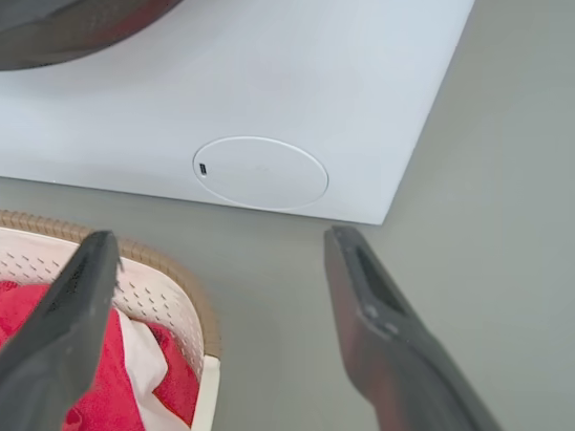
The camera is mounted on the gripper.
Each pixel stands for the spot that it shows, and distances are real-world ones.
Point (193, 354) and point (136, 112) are 17.6cm apart.
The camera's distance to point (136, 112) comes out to 33.3cm.
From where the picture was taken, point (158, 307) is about 36.9cm away.
